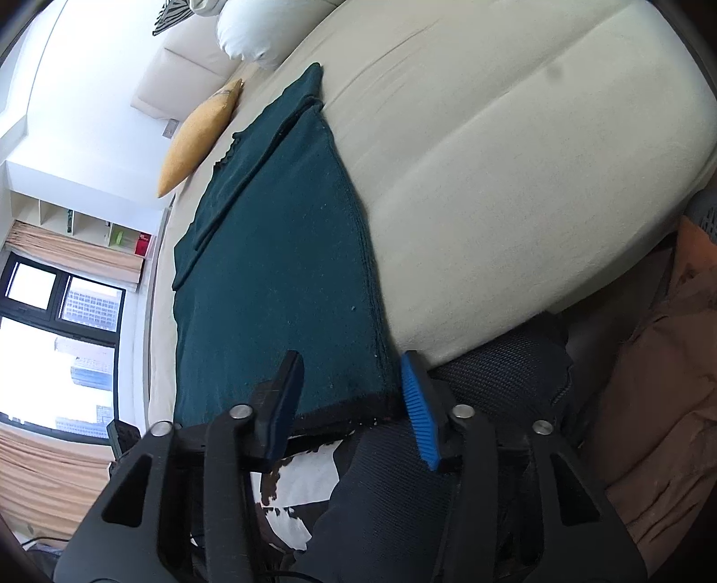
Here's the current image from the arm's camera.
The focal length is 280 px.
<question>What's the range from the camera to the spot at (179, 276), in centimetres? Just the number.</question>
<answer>55.1</answer>
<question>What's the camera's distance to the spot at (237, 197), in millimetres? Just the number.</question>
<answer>399</answer>
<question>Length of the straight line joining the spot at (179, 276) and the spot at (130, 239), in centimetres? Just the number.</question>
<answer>264.4</answer>
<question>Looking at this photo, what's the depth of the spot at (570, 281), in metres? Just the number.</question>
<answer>0.100</answer>
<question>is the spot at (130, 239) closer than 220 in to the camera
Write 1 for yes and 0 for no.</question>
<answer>1</answer>
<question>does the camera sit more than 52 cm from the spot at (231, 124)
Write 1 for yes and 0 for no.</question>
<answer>1</answer>
